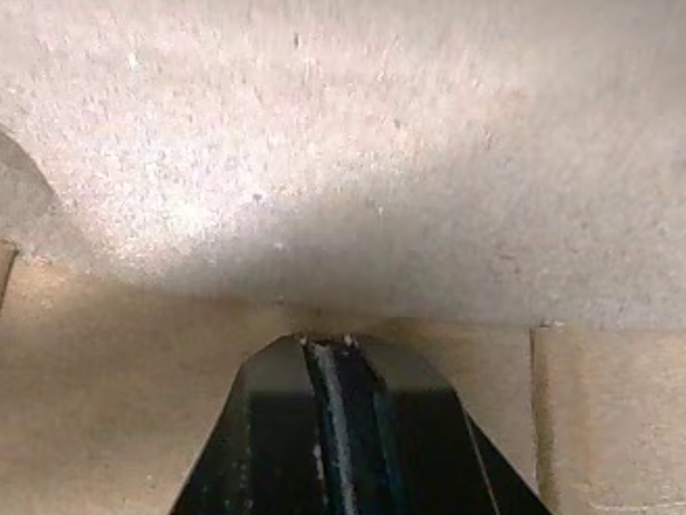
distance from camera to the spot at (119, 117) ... 10.0 centimetres
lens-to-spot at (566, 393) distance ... 10.8 centimetres
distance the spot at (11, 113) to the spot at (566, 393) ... 7.8 centimetres
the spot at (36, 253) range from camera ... 9.9 centimetres
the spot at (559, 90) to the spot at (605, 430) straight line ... 4.5 centimetres
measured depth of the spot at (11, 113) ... 9.8 centimetres
